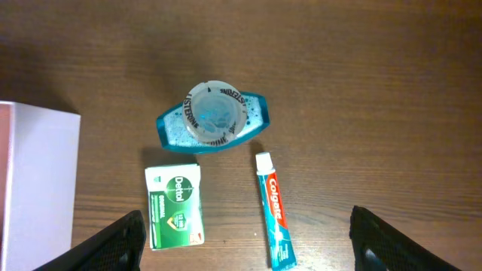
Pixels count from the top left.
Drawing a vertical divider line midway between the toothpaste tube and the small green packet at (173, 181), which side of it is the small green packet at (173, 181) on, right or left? Left.
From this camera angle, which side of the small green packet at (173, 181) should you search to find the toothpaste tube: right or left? Right.
